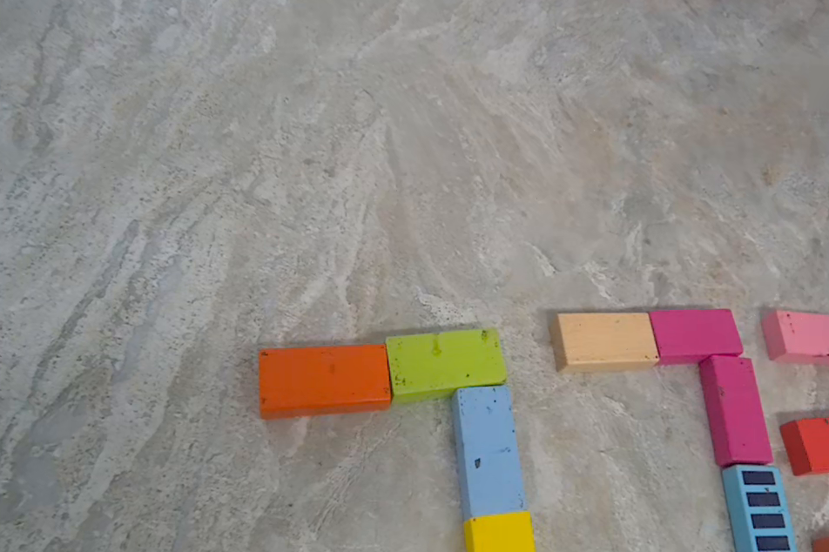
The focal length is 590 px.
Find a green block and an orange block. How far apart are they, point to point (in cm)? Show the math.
Green block: at (441, 361), depth ≈ 30.1 cm
Orange block: at (320, 380), depth ≈ 28.1 cm
Offset across the image ≈ 5.7 cm
Depth offset = 30.1 - 28.1 = 2.0 cm
Distance = √(offset across the image² + depth offset²) = √(5.7² + 2.0²) = 6.0 cm
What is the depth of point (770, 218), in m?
0.430
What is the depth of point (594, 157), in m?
0.407
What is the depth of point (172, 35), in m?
0.354
